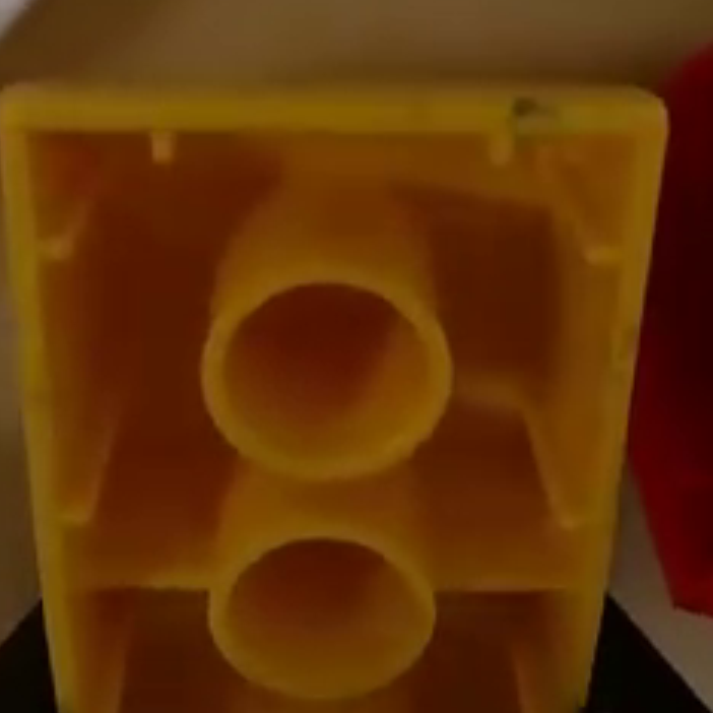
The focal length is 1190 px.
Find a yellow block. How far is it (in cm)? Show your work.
Pixel: (330, 324)
Endpoints: (35, 507), (613, 507)
Size in the image = 613 − 35 = 578 px
Real size ≈ 3.3 cm
Distance = focal length × real size / size in the image = 1190 × 3.3 / 578 = 6.8 cm
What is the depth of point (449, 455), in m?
0.07
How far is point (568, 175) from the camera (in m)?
0.07
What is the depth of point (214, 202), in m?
0.07
